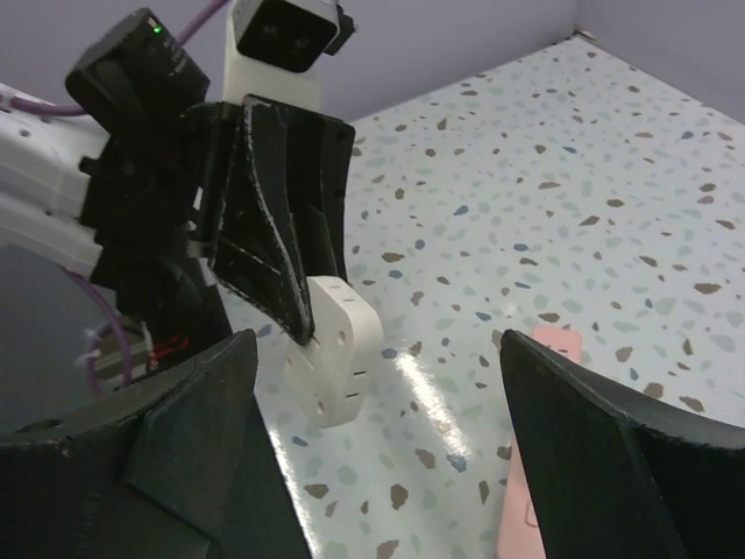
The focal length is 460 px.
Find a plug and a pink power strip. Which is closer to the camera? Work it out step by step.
Plug: pixel (327, 372), depth ≈ 21.1 cm
Pink power strip: pixel (518, 540), depth ≈ 32.1 cm
Comparison: 21.1 < 32.1
Closer: plug
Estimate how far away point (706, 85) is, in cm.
65.7
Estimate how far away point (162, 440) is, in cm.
8.5
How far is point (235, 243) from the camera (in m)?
0.246
